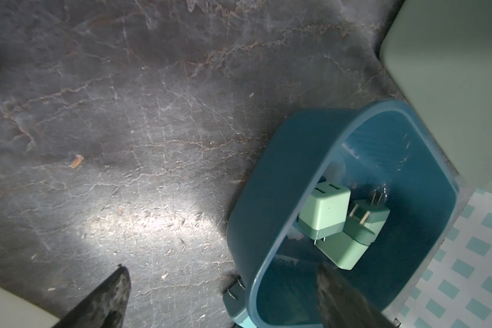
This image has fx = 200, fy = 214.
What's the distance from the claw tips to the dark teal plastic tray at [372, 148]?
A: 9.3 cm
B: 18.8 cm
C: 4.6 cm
B
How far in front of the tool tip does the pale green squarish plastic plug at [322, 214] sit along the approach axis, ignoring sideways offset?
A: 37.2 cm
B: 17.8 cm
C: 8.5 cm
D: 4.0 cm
C
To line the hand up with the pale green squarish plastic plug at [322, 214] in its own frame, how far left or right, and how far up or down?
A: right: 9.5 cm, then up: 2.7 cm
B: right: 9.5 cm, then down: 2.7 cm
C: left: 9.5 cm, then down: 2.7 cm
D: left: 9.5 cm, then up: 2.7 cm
B
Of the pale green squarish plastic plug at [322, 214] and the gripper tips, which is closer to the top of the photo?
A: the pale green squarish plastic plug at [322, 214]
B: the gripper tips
A
